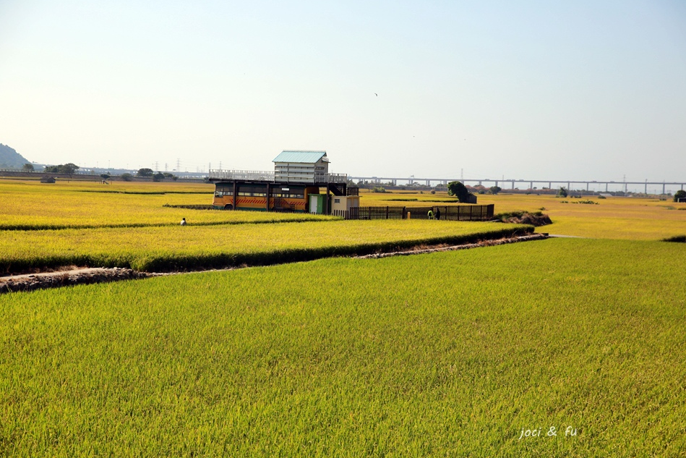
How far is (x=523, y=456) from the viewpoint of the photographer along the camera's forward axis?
21.5ft

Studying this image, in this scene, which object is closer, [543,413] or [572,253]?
[543,413]

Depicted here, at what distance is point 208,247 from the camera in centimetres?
2231

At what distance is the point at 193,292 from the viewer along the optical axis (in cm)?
1535

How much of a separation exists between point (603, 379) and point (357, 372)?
157 inches

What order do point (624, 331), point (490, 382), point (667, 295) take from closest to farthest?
point (490, 382) < point (624, 331) < point (667, 295)

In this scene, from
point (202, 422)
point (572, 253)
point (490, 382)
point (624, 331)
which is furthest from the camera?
point (572, 253)

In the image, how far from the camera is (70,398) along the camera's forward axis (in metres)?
7.77

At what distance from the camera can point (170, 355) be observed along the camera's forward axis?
9.77 meters

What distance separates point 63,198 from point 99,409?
181 feet

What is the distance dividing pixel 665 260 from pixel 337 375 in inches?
906

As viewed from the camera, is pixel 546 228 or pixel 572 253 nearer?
pixel 572 253

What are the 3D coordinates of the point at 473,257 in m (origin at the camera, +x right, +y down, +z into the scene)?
(5.82, 1.29, 25.53)

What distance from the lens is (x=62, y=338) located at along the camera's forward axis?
10502 mm

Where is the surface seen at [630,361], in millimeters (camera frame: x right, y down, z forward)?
(5190, 2387, 10304)

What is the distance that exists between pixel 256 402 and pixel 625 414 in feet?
16.7

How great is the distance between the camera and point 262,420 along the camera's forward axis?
7257 millimetres

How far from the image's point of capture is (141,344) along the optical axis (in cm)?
1031

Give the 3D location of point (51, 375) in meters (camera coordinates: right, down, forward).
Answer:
(-4.38, 2.19, 8.59)

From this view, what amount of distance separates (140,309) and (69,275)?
4.50m

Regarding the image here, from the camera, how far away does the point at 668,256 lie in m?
28.0

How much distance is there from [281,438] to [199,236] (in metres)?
20.7

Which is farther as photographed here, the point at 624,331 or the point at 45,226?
the point at 45,226
